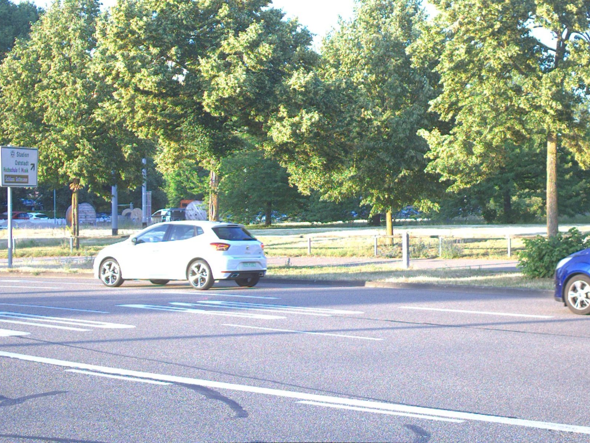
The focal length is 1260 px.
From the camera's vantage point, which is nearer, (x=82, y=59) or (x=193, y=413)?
(x=193, y=413)

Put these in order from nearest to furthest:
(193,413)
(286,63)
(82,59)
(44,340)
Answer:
(193,413), (44,340), (286,63), (82,59)

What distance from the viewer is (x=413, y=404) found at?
1028cm

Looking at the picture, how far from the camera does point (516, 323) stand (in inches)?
715

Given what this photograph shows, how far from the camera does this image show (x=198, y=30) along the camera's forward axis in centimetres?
3224

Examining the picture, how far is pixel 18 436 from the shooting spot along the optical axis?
862cm

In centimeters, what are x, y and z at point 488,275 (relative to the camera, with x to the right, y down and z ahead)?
(453, 127, 2955)

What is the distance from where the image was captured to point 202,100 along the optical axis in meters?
33.3

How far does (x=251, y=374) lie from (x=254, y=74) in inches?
789

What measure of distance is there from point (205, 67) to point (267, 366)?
2075 centimetres

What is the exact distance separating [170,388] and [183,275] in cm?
1561

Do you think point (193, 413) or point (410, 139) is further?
point (410, 139)

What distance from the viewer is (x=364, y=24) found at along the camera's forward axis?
130 ft

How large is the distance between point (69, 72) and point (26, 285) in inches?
679

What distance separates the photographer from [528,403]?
1036cm

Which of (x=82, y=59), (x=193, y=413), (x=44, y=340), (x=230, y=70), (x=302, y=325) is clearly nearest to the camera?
(x=193, y=413)

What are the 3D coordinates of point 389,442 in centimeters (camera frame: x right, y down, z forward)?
(64, 147, 852)

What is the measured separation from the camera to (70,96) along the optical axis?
44039mm

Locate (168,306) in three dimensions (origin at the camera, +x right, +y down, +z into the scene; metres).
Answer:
(-2.10, 1.41, 21.00)

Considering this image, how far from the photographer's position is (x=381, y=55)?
3873 centimetres

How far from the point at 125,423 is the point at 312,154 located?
80.6ft

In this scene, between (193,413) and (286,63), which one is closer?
(193,413)

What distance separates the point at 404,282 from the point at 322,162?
7802mm
